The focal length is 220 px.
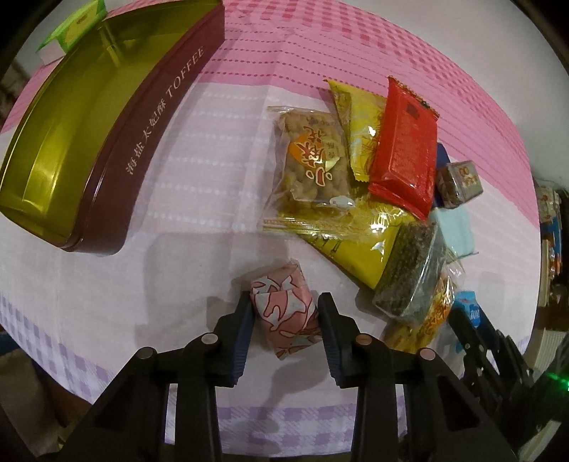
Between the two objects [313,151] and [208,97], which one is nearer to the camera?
[313,151]

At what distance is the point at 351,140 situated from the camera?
12.3 cm

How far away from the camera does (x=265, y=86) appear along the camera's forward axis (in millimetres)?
141

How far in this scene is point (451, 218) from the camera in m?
0.140

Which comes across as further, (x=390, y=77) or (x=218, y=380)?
(x=390, y=77)

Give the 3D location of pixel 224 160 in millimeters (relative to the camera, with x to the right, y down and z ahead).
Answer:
(-39, -52, 132)

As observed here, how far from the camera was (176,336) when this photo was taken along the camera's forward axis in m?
0.116

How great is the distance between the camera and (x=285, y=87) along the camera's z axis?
144mm

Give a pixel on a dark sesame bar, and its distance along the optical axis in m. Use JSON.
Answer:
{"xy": [408, 269], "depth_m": 0.110}

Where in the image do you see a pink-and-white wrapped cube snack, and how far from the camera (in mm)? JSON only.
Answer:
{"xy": [284, 313], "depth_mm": 106}

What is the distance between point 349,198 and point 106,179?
0.131 m

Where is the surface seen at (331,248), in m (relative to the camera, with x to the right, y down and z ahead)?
(0.027, 0.005, 0.128)

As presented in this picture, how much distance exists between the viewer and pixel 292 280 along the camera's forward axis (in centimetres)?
11.1

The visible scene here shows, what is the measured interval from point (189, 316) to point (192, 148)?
0.357 feet

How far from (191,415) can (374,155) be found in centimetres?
15.6

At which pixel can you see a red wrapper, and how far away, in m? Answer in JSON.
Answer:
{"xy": [405, 141], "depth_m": 0.121}

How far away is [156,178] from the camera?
123mm

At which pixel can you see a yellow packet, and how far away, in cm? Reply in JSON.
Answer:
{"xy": [355, 242], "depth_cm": 12.5}

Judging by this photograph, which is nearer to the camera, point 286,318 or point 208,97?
point 286,318

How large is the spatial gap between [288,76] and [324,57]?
5.6 centimetres

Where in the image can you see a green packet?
(78, 21)

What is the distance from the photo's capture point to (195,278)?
0.122 m

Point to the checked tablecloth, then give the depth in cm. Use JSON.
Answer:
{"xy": [177, 177], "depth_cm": 12.5}
